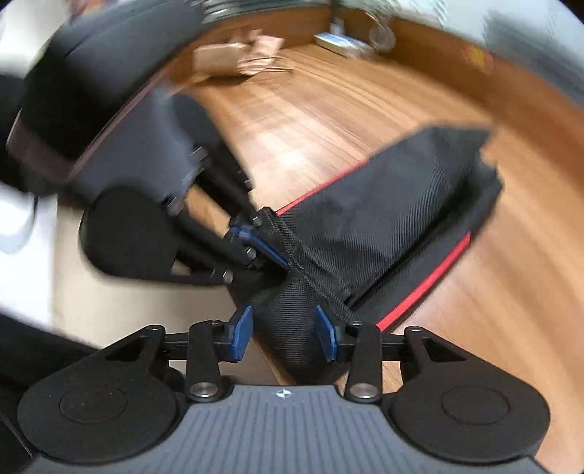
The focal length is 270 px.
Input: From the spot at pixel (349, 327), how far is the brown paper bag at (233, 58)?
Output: about 61.5 cm
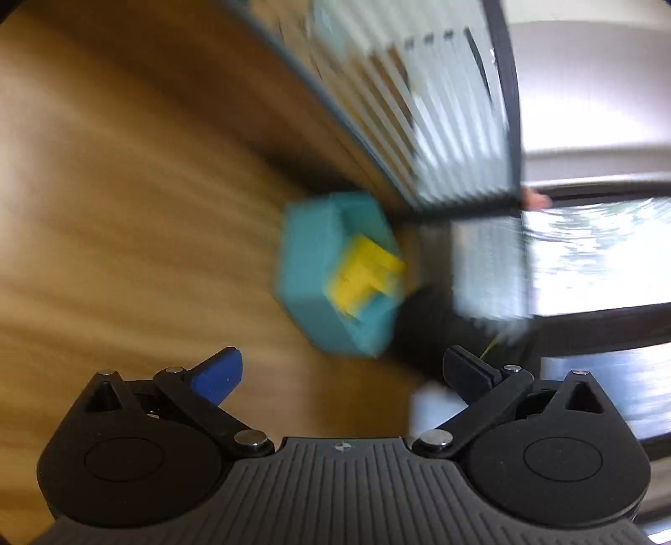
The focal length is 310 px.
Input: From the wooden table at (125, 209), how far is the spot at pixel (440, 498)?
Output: about 34.6 cm
